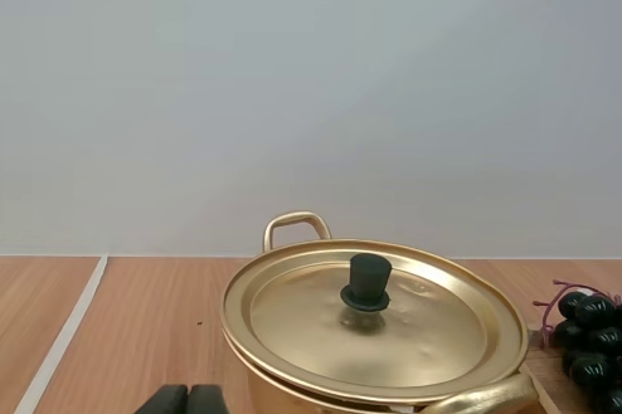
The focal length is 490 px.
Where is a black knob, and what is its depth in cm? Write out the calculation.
Location: (367, 281)
Endpoints: (364, 311), (367, 253)
Size in the image = √((367 - 364)² + (311 - 253)²) = 58 px
Real size ≈ 3.3 cm
Depth = focal length × real size / size in the image = 490 × 3.3 / 58 = 27.9 cm
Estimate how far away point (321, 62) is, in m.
0.405
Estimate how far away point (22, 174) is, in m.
0.461
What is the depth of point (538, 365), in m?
0.339
